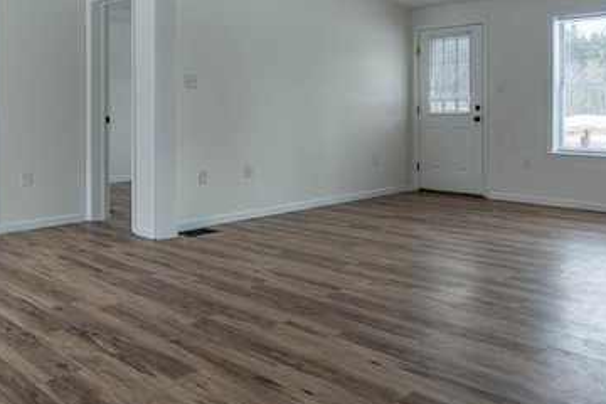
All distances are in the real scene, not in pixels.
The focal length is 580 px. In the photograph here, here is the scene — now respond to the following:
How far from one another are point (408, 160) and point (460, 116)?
98 centimetres

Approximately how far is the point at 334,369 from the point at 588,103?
493 cm

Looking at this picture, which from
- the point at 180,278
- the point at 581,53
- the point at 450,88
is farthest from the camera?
the point at 450,88

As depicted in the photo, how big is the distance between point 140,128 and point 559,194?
14.6 ft

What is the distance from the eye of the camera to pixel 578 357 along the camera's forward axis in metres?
2.50

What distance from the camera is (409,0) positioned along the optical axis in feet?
23.2

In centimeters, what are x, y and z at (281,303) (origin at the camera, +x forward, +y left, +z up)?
(334, 11, -56)

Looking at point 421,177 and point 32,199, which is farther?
point 421,177

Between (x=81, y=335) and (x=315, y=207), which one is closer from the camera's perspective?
(x=81, y=335)

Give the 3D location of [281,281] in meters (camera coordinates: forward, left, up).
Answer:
(3.76, 0.12, -0.49)

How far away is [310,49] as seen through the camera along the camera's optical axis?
6.27m

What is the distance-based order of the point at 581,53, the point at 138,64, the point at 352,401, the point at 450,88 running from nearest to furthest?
the point at 352,401 → the point at 138,64 → the point at 581,53 → the point at 450,88

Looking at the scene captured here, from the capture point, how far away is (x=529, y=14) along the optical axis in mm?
6266

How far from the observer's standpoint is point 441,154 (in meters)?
7.40

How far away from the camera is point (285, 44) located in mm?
6015

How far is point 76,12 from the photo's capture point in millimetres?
5575

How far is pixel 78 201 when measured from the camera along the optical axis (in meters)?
5.81

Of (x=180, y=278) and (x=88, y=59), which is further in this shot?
(x=88, y=59)

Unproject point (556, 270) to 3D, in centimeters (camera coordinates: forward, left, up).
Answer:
(381, -170, -45)

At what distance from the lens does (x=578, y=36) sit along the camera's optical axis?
6.00 m

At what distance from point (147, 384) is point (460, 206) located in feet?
15.6

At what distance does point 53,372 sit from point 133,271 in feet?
5.04

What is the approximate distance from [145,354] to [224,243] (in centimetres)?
217
